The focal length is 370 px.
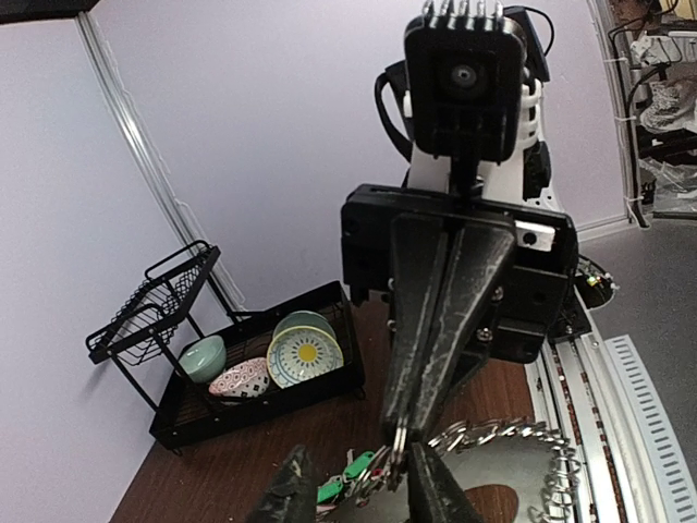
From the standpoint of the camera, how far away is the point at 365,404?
52.8 cm

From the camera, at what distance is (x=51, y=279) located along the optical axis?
513 mm

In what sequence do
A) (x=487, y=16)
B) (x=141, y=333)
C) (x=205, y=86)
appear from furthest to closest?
(x=205, y=86) > (x=141, y=333) > (x=487, y=16)

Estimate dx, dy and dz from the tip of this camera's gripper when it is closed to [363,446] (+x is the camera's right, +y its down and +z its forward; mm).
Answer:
(5, 186, 370)

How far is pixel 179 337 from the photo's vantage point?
0.77m

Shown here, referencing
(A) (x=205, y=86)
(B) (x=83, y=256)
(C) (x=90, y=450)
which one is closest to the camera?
(C) (x=90, y=450)

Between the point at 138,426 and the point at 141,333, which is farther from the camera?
the point at 138,426

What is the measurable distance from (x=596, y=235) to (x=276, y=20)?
0.77 meters

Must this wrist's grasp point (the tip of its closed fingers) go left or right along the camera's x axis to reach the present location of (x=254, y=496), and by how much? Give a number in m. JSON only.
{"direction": "left", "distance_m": 0.150}

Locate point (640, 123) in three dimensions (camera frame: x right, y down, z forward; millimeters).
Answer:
(1111, -584, 1069)

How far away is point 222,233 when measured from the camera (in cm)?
87.3

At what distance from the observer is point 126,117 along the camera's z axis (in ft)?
2.36

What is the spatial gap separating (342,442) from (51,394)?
0.51 metres

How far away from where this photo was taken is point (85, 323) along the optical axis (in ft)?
1.85

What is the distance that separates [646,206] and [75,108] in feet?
4.21

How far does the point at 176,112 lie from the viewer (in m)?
0.72

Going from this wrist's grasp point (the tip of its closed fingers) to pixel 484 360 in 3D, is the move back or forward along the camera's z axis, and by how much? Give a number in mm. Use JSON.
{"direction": "forward", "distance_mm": 51}

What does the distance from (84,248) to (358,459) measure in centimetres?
64.6

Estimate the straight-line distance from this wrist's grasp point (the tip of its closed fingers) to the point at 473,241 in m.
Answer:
0.08

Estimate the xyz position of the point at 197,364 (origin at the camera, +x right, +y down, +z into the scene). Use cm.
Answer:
(-31.8, 18.2, 65.9)

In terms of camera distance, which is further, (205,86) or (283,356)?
(205,86)

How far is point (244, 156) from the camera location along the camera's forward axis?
75.3cm

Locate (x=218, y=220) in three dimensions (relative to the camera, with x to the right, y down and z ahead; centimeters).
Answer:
(-34.8, -12.6, 85.5)

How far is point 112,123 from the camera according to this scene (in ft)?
2.31

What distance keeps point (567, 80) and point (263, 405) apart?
0.78 meters

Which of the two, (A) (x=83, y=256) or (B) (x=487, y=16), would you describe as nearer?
(B) (x=487, y=16)

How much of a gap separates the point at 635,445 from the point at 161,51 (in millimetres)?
1075
